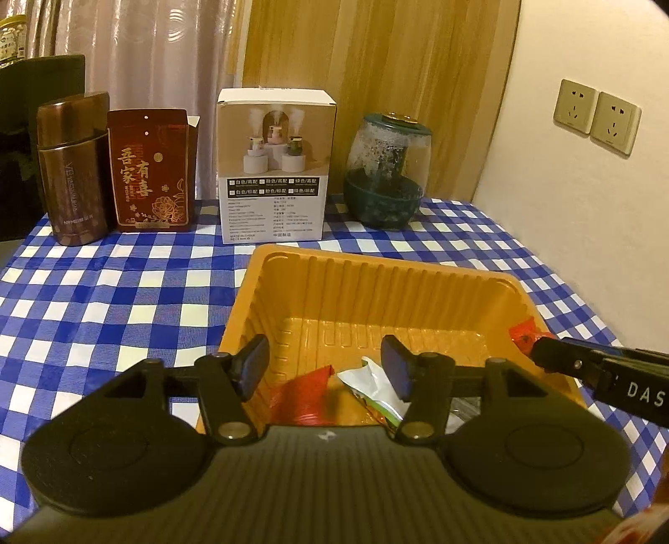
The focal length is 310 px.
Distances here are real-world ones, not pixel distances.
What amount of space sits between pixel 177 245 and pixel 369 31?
1.408 feet

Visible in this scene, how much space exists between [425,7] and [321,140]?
34.1 centimetres

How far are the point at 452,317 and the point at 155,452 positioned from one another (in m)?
0.308

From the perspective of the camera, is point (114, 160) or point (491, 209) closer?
point (114, 160)

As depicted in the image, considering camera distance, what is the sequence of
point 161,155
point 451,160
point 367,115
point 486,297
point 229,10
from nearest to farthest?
point 486,297
point 161,155
point 367,115
point 451,160
point 229,10

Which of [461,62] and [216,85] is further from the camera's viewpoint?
[216,85]

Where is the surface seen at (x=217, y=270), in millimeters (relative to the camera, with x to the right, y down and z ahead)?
(-125, 6, 342)

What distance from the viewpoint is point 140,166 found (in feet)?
1.062

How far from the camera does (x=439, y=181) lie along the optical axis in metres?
0.600

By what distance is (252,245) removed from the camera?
15.67 inches

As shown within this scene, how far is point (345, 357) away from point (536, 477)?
0.779 feet

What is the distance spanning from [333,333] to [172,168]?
0.274 m

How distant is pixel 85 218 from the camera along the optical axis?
31.7cm

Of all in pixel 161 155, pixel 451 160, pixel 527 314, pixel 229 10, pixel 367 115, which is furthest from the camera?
pixel 229 10

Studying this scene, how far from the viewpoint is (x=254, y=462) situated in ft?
0.165

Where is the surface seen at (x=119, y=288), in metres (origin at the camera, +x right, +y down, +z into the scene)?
(-0.227, 0.025, 0.287)

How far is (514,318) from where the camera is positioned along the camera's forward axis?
0.889 feet

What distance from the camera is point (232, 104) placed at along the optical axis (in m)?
0.292

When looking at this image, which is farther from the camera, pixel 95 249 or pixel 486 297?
pixel 95 249

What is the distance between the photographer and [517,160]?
51.7 centimetres

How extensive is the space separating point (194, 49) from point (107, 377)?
1.211 meters

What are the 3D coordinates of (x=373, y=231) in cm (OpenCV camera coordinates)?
(7.0, -5.0, 46.8)

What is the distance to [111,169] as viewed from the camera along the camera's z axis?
313mm
